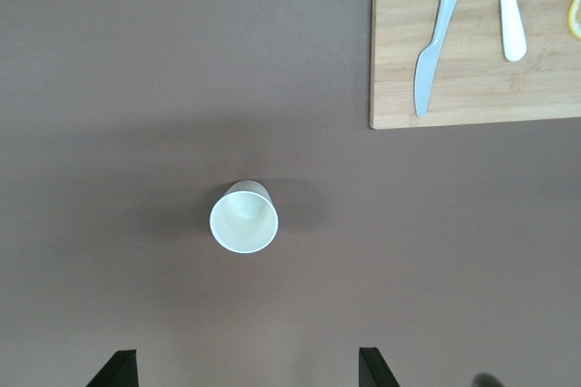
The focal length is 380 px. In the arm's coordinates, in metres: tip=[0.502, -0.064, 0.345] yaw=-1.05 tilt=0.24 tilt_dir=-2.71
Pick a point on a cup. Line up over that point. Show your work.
Cup: pixel (243, 216)
Going straight down, the gripper lands at: (266, 171)
Gap right in the image: about -0.031 m
Gap up in the image: about -0.057 m
Image right, in the arm's axes = (cos(yaw), sin(yaw)) = (cos(-1.05), sin(-1.05)) = (0.498, -0.867)
Image up, in the arm's axes = (-sin(yaw), cos(yaw)) = (0.867, 0.498)
Move = gap right * image right + gap up * image up = -0.031 * (0.498, -0.867) + (-0.057) * (0.867, 0.498) = (-0.065, -0.002) m
Goal = tip + move = (0.502, -0.064) + (-0.065, -0.002) = (0.437, -0.066) m
Length of the move = sqrt((-0.065)^2 + (-0.002)^2) = 0.065 m
Lined up before moving (within 0.02 m)? 0.065 >= 0.02, so no
